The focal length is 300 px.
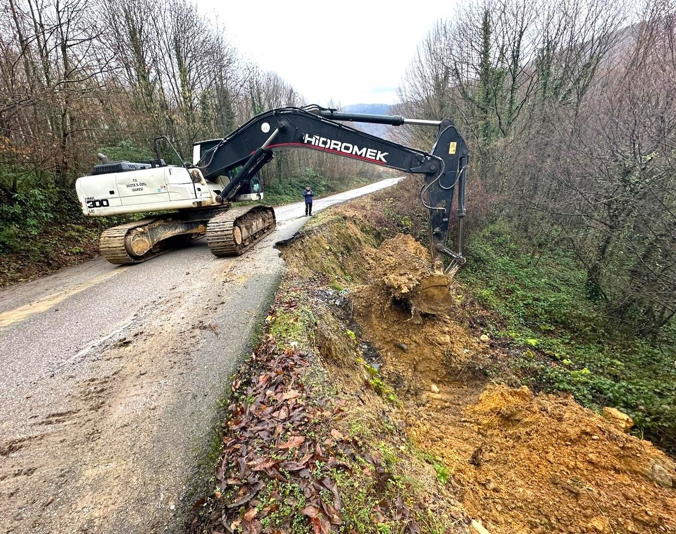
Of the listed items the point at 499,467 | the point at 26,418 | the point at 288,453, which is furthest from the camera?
the point at 499,467

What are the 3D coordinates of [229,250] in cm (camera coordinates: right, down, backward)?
(-252, -39, -695)

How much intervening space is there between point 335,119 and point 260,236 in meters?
3.89

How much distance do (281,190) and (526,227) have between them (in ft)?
56.1

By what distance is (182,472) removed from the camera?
7.64 ft

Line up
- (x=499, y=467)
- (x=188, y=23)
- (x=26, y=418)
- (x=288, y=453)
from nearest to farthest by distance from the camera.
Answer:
(x=288, y=453) < (x=26, y=418) < (x=499, y=467) < (x=188, y=23)

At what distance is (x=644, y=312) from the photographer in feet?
23.1

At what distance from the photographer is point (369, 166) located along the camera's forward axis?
4894 cm

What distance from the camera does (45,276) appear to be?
7.27 m

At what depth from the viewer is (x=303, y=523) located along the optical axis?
6.40 ft

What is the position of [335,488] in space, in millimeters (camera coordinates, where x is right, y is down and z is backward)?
(-21, 1616, -2182)

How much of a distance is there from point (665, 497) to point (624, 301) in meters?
5.38

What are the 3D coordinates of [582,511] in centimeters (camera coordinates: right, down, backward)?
(274, 274, -335)

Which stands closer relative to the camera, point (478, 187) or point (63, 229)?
point (63, 229)

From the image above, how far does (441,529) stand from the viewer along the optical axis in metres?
2.43

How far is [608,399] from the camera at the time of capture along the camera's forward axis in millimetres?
4906

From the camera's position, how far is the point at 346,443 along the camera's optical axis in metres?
2.60

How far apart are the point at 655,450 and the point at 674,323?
5.39 metres

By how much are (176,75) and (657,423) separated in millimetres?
21680

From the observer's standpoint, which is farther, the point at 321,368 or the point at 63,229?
the point at 63,229

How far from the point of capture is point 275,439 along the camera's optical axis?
2.53 meters

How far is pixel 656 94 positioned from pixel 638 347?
6.34 m
